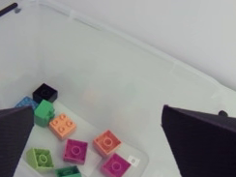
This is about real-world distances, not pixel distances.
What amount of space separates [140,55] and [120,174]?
0.569 ft

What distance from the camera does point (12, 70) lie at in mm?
294

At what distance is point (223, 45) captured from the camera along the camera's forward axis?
440 millimetres

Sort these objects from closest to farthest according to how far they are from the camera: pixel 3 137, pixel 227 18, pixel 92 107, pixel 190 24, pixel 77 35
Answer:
pixel 3 137 < pixel 77 35 < pixel 92 107 < pixel 227 18 < pixel 190 24

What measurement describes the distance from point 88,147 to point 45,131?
7.3 centimetres

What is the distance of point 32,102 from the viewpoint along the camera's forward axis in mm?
343

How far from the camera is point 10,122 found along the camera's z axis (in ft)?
0.263

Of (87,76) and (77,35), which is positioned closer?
(77,35)

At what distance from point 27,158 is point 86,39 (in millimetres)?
194

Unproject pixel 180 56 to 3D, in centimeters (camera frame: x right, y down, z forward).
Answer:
(14.9, -7.2, 50.5)

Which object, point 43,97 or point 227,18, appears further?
point 227,18

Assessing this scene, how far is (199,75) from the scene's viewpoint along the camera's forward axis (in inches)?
9.06

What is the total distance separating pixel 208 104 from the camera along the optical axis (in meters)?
0.231

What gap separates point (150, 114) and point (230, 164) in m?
0.236

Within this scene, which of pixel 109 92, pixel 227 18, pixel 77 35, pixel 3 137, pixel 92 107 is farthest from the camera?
pixel 227 18

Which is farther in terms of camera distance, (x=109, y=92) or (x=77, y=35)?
(x=109, y=92)

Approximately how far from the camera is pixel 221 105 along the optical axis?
206mm

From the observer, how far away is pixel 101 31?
0.845 feet

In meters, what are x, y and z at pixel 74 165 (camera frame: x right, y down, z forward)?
(-0.062, 0.119, 0.316)

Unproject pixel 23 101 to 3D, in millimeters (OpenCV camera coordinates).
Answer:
(-155, 24, 343)

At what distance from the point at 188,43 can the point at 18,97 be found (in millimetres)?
370

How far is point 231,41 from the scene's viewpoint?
425mm

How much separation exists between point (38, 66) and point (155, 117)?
20.1cm
